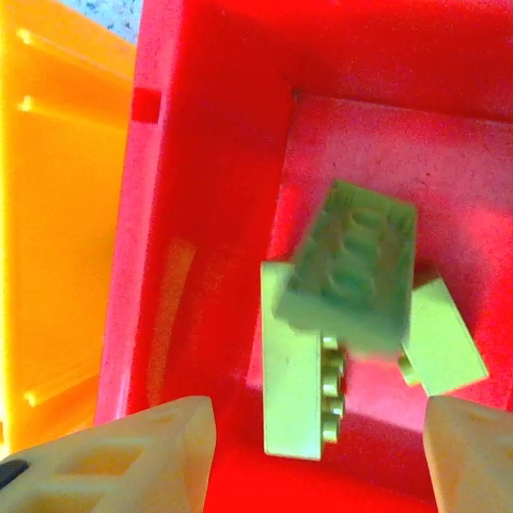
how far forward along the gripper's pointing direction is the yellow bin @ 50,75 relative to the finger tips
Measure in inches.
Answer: About 1.8 inches, forward only.
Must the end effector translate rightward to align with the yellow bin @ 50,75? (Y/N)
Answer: N
